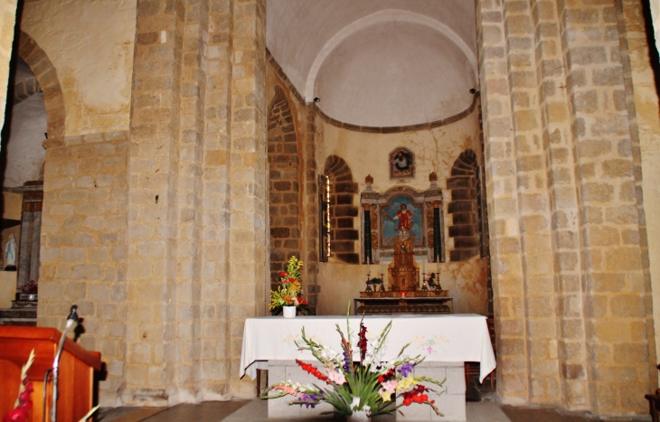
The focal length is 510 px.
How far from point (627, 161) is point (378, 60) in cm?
731

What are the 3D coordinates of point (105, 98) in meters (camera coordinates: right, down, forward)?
(-2.83, -1.41, 6.44)

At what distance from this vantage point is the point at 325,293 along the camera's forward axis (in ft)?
34.5

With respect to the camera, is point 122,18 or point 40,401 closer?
point 40,401

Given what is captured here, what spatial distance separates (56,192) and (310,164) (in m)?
5.04

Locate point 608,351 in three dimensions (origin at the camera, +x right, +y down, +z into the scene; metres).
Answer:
(2.67, 1.35, 4.92)

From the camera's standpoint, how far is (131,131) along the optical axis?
601 cm

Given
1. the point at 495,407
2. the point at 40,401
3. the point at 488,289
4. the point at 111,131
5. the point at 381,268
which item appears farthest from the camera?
the point at 381,268

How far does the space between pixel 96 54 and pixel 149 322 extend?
3.51 m

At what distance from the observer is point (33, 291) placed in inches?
366

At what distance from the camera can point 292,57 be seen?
9.66 metres

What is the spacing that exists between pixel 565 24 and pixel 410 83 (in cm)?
639

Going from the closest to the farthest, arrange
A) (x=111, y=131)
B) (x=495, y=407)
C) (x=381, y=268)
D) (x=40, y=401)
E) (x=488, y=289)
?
(x=40, y=401), (x=495, y=407), (x=111, y=131), (x=488, y=289), (x=381, y=268)

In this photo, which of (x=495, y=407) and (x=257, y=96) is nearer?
(x=495, y=407)

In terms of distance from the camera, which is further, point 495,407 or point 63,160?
point 63,160

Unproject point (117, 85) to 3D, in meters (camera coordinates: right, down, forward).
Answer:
(-2.66, -1.58, 6.42)

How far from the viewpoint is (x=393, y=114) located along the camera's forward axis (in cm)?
1201

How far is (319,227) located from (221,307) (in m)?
4.75

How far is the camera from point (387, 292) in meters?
9.98

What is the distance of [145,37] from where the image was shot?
6.18 metres

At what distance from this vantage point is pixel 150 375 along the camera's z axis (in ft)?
18.1

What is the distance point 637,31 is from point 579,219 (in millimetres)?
2248

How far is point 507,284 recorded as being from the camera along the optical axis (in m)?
5.53
